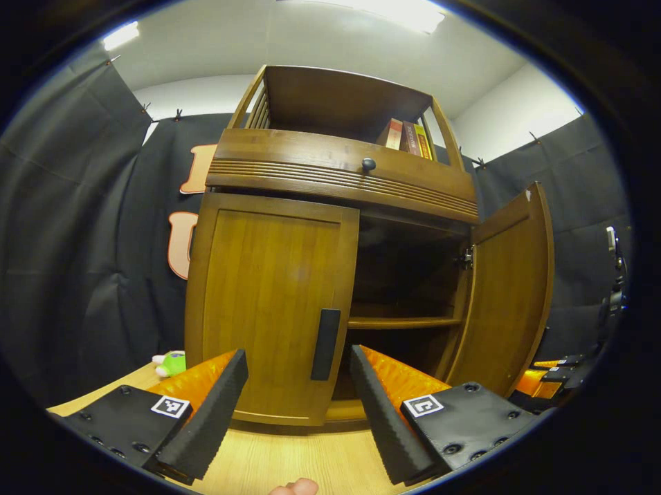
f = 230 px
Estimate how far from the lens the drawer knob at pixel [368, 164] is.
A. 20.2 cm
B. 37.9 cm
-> B
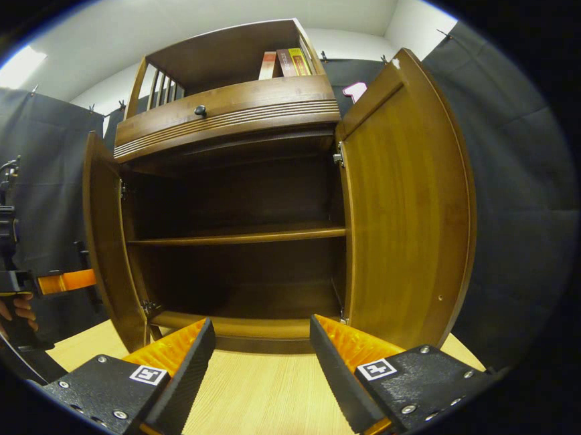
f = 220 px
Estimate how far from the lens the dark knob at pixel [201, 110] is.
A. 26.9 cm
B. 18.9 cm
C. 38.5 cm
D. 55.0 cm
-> C
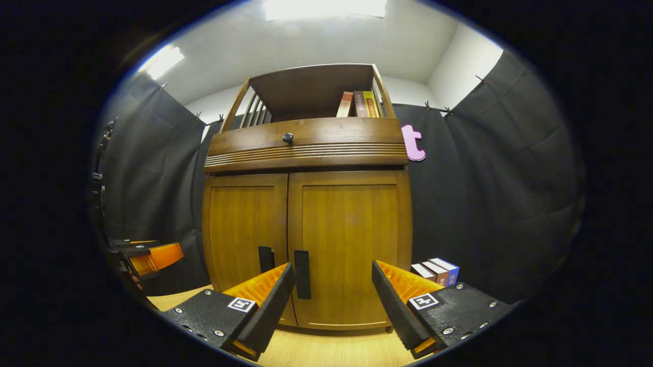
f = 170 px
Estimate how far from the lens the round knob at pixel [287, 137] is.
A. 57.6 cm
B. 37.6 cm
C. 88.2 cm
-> B
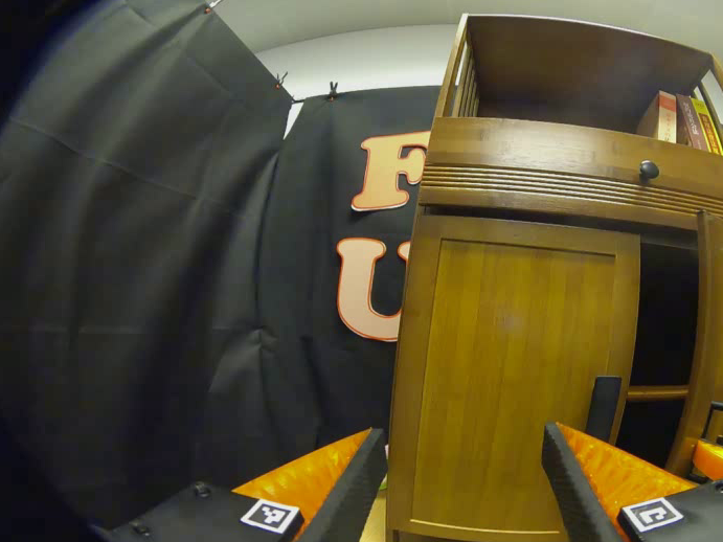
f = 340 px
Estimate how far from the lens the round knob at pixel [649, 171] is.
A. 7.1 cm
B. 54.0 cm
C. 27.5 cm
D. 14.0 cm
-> C
